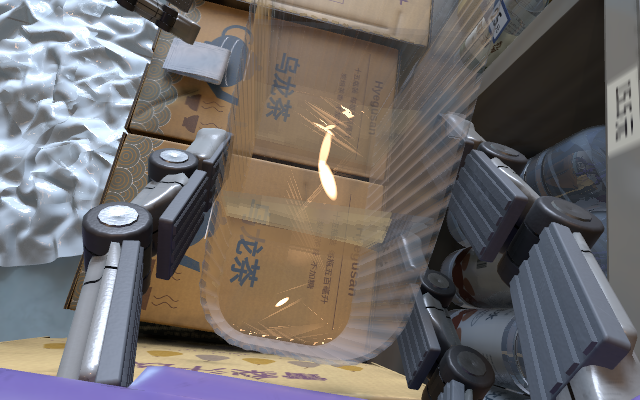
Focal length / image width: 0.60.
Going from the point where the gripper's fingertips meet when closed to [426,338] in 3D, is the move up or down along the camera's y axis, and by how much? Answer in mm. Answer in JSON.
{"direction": "down", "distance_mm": 44}

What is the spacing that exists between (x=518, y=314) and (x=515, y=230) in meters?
0.027

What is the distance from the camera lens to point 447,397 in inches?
4.18

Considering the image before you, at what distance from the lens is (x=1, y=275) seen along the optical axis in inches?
22.74

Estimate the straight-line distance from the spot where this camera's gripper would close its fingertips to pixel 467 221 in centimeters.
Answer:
5.6

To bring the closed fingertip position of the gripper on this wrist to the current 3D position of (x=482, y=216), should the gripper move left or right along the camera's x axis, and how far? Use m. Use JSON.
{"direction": "right", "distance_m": 0.043}

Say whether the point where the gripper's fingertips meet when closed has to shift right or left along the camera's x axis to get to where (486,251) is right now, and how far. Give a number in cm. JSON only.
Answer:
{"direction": "right", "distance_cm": 4.3}

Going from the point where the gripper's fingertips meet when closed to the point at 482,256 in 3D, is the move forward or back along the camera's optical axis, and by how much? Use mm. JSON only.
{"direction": "back", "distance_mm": 46}

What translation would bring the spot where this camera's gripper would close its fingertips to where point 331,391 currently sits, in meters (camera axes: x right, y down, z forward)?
(0.007, 0.117, 0.088)

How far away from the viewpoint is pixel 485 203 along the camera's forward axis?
10.3cm

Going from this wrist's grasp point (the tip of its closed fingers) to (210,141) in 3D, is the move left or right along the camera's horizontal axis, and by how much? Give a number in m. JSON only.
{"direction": "left", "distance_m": 0.039}

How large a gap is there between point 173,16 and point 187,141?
141mm

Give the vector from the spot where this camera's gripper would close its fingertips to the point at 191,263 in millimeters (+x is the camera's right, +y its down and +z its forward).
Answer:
(-142, 71, 284)

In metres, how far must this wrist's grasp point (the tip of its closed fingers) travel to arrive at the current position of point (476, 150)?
0.057

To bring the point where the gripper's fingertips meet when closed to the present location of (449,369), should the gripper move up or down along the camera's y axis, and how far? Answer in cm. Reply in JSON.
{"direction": "down", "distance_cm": 5.0}

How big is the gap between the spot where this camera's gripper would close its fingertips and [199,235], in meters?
0.326

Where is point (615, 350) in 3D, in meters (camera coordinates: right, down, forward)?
(0.041, 0.021, 0.054)

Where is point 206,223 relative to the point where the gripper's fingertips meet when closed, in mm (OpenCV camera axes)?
(-129, 28, 299)

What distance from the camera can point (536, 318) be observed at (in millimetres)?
73

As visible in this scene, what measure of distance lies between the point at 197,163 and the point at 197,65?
408mm
